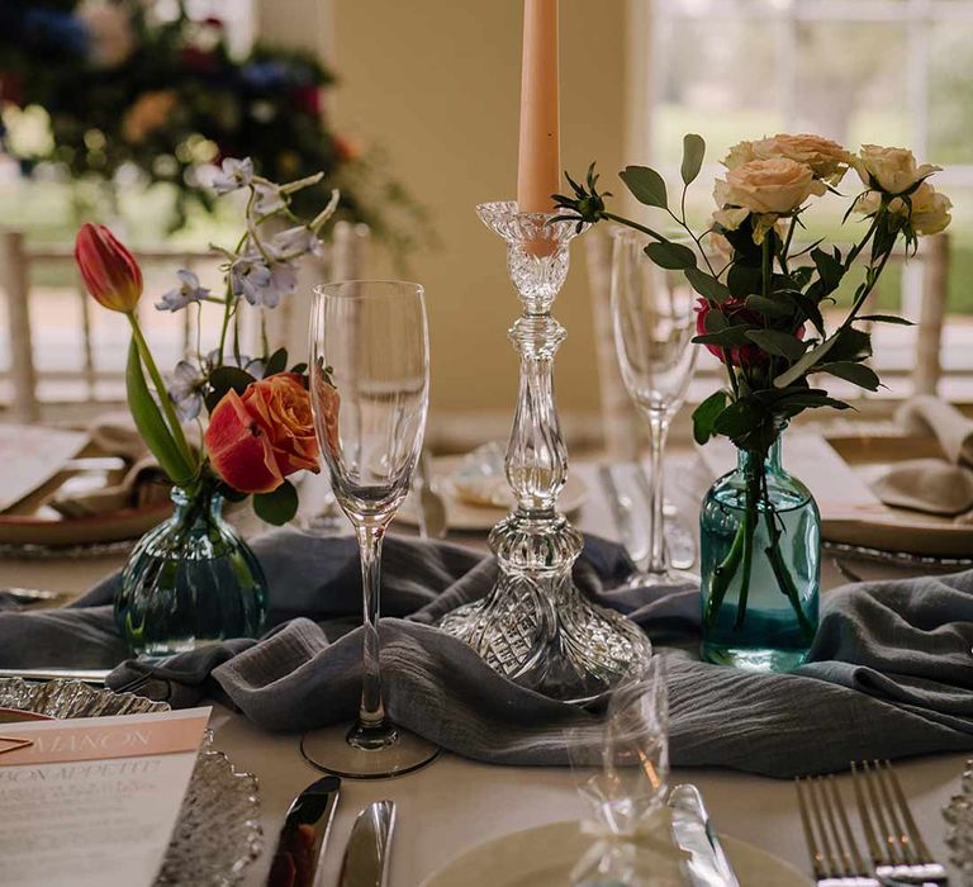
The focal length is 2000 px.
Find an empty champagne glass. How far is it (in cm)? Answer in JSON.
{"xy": [370, 478], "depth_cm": 95.8}
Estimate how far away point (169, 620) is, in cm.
105.9
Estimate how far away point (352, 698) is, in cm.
100.2
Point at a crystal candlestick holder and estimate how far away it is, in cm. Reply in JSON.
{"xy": [535, 529], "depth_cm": 104.5}
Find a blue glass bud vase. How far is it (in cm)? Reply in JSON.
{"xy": [760, 567], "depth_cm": 103.5}
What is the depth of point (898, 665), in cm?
101.6
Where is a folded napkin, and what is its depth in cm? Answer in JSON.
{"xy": [124, 485], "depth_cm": 129.4}
